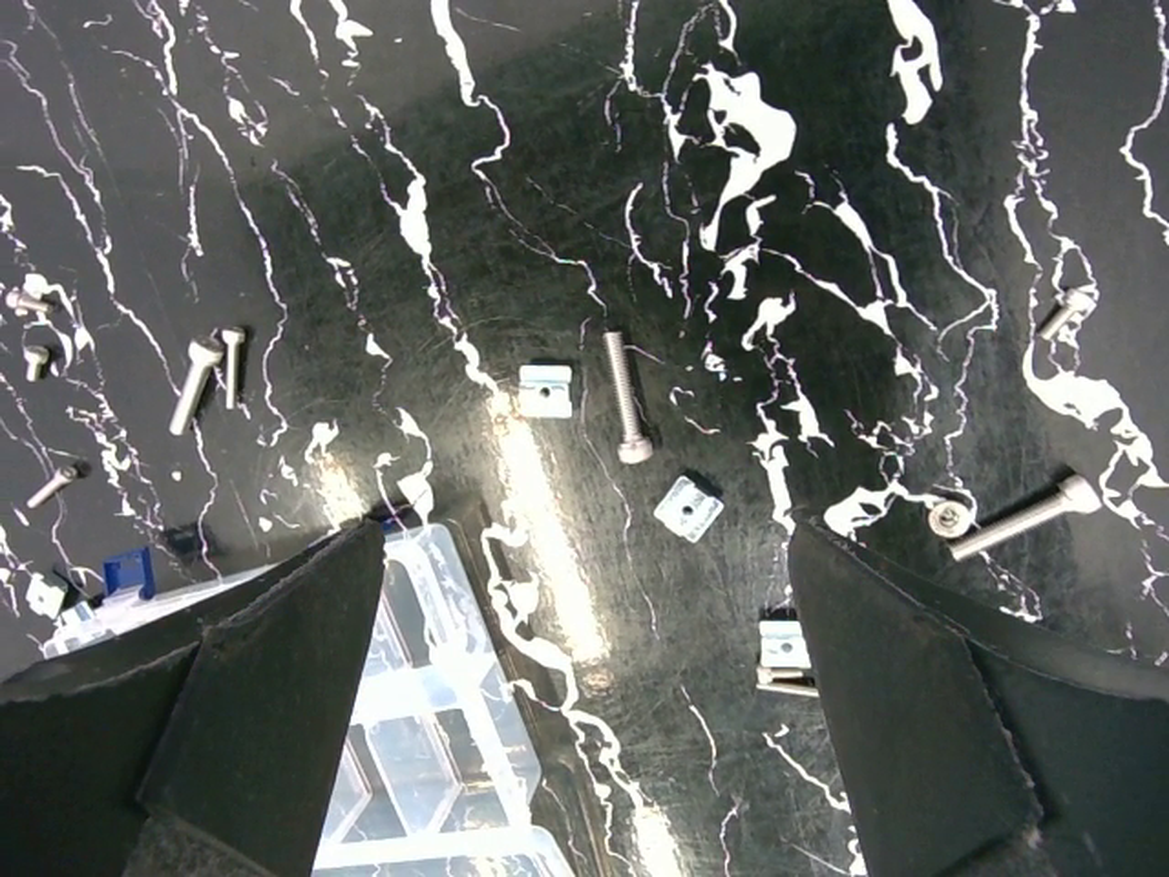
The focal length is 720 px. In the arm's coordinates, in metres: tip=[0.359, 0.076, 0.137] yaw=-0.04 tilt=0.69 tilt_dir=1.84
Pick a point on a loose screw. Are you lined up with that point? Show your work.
Loose screw: at (627, 395)
Going straight down, the gripper lands at: (668, 427)
Error right in the image ~ -0.015 m
Error up in the image ~ 0.012 m
Image right, in the arm's axes = (cos(yaw), sin(yaw)) = (cos(-0.04), sin(-0.04)) = (0.999, -0.040)
Image up, in the arm's axes = (-sin(yaw), cos(yaw)) = (0.040, 0.999)
Move = error right * image right + error up * image up = -0.015 * (0.999, -0.040) + 0.012 * (0.040, 0.999) = (-0.015, 0.013) m
Goal = tip + move = (0.359, 0.076) + (-0.015, 0.013) = (0.344, 0.089) m
Length of the move = sqrt((-0.015)**2 + 0.013**2) = 0.01985 m
Lined up (within 0.02 m)? 0.01985 < 0.02, so yes
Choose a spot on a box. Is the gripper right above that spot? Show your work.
Box: at (424, 728)
Going straight down, the gripper lands at: (668, 427)
Error right in the image ~ -0.106 m
Error up in the image ~ -0.140 m
Image right, in the arm's axes = (cos(yaw), sin(yaw)) = (cos(-0.04), sin(-0.04)) = (0.999, -0.040)
Image up, in the arm's axes = (-sin(yaw), cos(yaw)) = (0.040, 0.999)
Move = error right * image right + error up * image up = -0.106 * (0.999, -0.040) + (-0.140) * (0.040, 0.999) = (-0.111, -0.136) m
Goal = tip + move = (0.359, 0.076) + (-0.111, -0.136) = (0.248, -0.060) m
Length of the move = sqrt((-0.111)**2 + (-0.136)**2) = 0.176 m
Lined up (within 0.02 m)? 0.176 >= 0.02, so no
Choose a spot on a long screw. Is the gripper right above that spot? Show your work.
Long screw: at (1023, 517)
Going straight down, the gripper lands at: (668, 427)
Error right in the image ~ 0.123 m
Error up in the image ~ -0.026 m
Image right, in the arm's axes = (cos(yaw), sin(yaw)) = (cos(-0.04), sin(-0.04)) = (0.999, -0.040)
Image up, in the arm's axes = (-sin(yaw), cos(yaw)) = (0.040, 0.999)
Move = error right * image right + error up * image up = 0.123 * (0.999, -0.040) + (-0.026) * (0.040, 0.999) = (0.122, -0.031) m
Goal = tip + move = (0.359, 0.076) + (0.122, -0.031) = (0.481, 0.045) m
Length of the move = sqrt(0.122**2 + (-0.031)**2) = 0.126 m
Lined up (within 0.02 m)? 0.126 >= 0.02, so no
